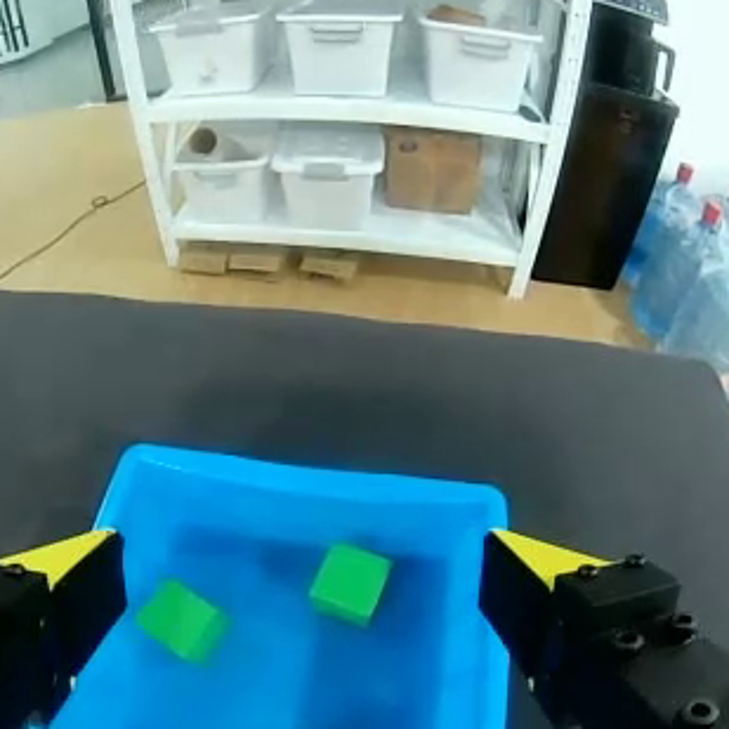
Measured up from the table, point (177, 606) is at 28mm.
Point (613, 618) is 182mm above the table.
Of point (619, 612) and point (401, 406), point (401, 406) is lower.
